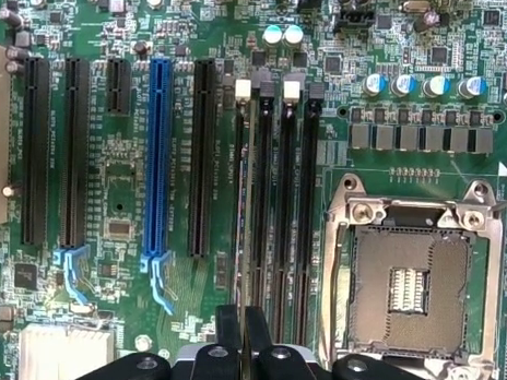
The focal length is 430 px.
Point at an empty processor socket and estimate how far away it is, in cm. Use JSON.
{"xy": [409, 289], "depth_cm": 19.3}
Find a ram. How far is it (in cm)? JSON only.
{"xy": [242, 216], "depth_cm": 20.0}
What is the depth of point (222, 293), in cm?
20.4
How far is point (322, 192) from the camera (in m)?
0.197
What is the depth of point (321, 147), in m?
0.197
